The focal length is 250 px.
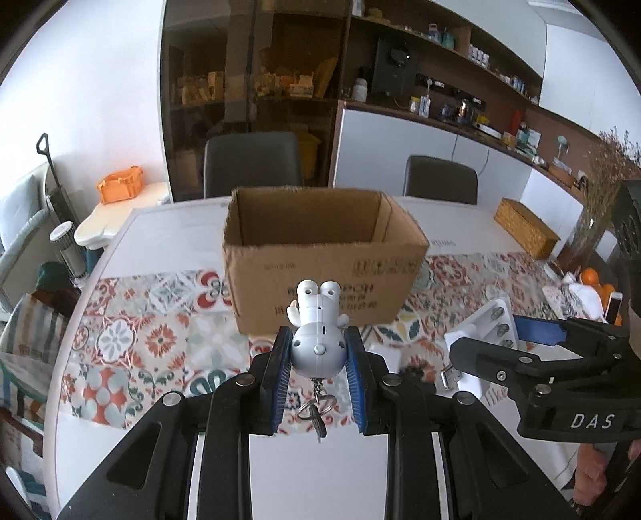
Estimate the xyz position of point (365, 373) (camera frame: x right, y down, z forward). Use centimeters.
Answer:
(1.7, 3.6, 8.1)

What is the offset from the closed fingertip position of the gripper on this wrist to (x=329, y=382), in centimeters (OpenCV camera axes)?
(1.5, 10.5, 15.9)

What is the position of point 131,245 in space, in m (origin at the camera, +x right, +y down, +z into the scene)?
(-0.430, -0.062, 0.446)

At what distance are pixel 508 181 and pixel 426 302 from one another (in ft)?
5.221

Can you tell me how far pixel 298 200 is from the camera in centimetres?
35.4

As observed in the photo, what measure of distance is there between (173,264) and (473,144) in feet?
4.919

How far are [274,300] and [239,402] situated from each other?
0.715 feet

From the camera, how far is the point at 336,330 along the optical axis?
0.109 metres

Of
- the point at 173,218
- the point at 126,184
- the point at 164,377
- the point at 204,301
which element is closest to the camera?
the point at 164,377

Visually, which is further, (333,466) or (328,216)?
(328,216)

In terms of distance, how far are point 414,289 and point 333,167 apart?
0.854m

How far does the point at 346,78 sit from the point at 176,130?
0.961m

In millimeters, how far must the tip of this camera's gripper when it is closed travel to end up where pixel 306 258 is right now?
127

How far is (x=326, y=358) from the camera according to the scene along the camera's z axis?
9.8 centimetres

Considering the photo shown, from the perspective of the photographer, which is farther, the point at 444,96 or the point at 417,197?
the point at 444,96

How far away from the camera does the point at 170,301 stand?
0.353 meters

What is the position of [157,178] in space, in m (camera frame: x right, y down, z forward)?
(-1.042, -0.609, 1.271)

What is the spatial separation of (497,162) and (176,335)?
5.845ft

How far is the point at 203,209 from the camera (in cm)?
57.3

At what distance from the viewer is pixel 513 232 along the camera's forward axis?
2.168 feet

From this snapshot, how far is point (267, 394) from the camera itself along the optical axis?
0.237 feet

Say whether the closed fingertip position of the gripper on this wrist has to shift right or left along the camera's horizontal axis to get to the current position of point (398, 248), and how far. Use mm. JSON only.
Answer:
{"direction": "right", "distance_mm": 88}

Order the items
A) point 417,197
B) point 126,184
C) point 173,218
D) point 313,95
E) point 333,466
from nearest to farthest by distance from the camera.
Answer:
point 333,466, point 173,218, point 417,197, point 313,95, point 126,184

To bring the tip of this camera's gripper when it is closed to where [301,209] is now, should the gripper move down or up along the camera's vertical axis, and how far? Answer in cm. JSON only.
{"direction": "up", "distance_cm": 13.0}

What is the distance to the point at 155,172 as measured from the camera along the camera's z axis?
1.241 m

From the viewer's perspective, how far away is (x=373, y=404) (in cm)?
6.8
